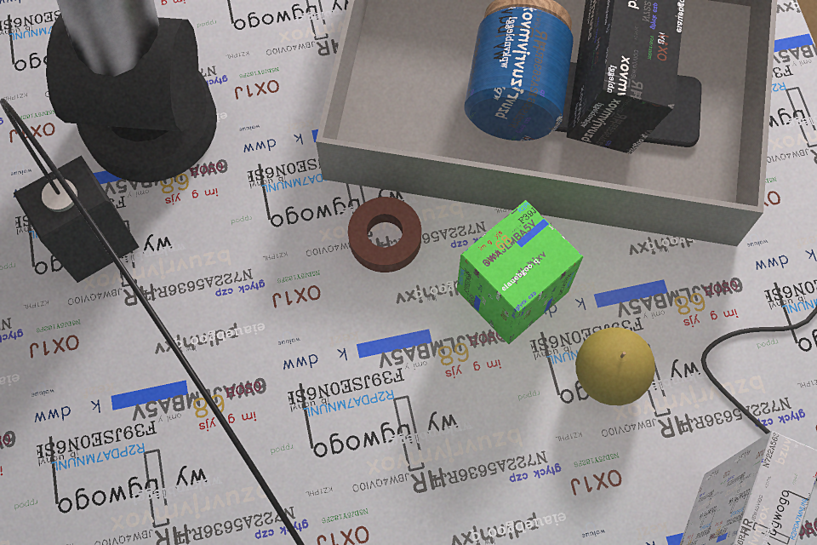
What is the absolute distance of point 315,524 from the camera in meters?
0.851

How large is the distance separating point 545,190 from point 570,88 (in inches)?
5.30

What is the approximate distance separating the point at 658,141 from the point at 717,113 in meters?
0.068

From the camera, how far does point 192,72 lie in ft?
3.003

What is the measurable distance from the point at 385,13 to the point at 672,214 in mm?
345

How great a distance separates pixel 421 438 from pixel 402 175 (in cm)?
23.0

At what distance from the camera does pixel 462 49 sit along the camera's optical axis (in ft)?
3.296

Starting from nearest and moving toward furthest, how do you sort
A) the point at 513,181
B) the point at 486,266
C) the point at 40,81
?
the point at 486,266 < the point at 513,181 < the point at 40,81

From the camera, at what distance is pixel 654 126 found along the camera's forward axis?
911mm

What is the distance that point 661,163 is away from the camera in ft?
3.155

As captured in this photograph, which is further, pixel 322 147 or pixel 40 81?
pixel 40 81

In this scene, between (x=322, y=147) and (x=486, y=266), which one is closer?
(x=486, y=266)

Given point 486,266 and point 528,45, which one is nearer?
point 486,266

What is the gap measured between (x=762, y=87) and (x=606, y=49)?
148 mm

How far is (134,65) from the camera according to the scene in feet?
2.768

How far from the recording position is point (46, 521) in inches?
33.57

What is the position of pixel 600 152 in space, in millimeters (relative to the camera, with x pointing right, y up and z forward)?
(178, 111, 965)

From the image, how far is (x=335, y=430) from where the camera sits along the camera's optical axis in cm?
87.8

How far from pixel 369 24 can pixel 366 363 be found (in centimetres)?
34.0

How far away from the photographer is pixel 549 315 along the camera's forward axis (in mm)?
913

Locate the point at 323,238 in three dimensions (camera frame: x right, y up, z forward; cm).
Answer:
(-7.6, 3.1, 94.0)

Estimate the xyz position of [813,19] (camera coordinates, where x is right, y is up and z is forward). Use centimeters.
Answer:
(64.1, 40.1, 164.9)

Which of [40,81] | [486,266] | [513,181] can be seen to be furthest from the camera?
[40,81]
